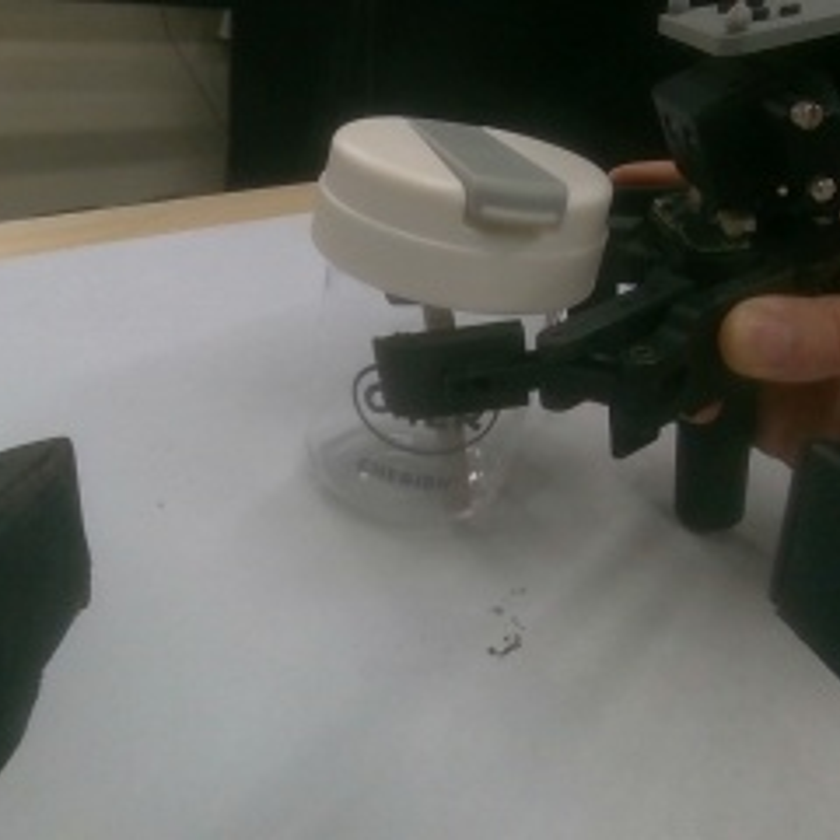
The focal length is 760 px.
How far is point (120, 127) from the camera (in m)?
1.60
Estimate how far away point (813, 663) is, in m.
0.23
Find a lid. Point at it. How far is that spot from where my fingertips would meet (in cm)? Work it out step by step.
Where the fingertips would meet: pixel (415, 470), depth ≈ 11.4 cm
Lid: pixel (460, 208), depth ≈ 18.1 cm
Forward = object depth − fingertip depth = 18.1 − 11.4 = 6.7 cm
Right of the fingertips ≈ 1.7 cm
Down from the fingertips ≈ -5.8 cm
Straight-line distance = √(forward² + right² + down²) = √(6.7² + 1.7² + (-5.8)²) = 9.0 cm
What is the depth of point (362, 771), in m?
0.18
